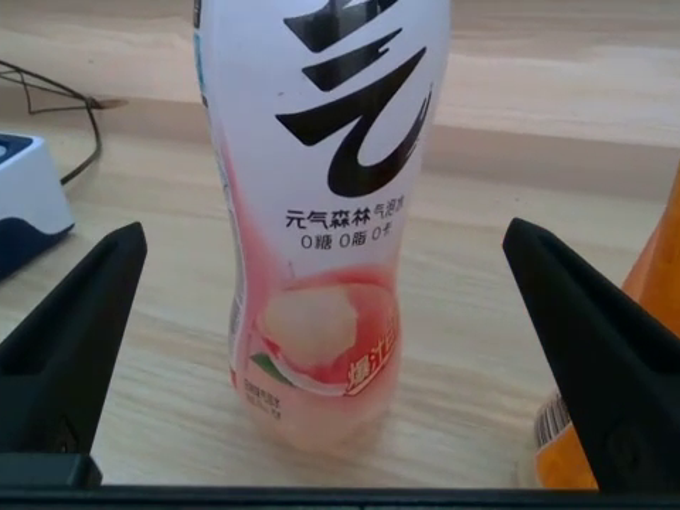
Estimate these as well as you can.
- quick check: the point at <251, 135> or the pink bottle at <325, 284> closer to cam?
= point at <251, 135>
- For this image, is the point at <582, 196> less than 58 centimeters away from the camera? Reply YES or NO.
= YES
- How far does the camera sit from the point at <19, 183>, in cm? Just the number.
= 26.4
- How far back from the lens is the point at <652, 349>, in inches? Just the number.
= 3.4
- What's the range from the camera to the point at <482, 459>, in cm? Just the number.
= 18.9
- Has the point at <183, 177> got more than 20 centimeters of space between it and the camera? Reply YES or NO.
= YES
